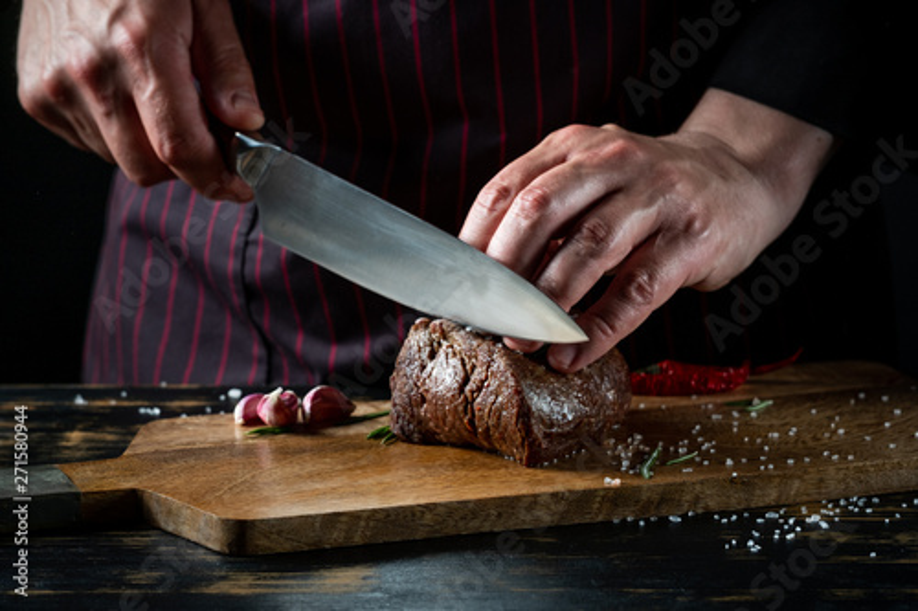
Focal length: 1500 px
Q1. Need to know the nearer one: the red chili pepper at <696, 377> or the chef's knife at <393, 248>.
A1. The chef's knife

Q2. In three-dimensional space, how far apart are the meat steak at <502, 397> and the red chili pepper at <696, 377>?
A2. 17.5 cm

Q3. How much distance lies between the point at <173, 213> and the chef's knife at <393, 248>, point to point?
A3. 27.6 cm

